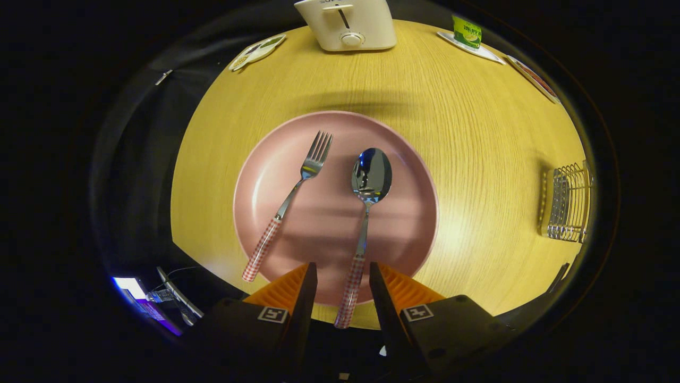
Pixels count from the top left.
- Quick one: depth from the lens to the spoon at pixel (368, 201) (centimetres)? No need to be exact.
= 15
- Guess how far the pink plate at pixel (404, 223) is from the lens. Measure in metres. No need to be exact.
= 0.14
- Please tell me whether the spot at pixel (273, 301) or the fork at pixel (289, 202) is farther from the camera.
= fork at pixel (289, 202)
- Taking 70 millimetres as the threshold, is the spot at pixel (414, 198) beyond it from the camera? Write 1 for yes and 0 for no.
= 1
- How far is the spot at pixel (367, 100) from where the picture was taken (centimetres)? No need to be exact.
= 17
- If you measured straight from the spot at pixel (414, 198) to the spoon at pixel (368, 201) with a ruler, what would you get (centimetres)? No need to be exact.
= 4
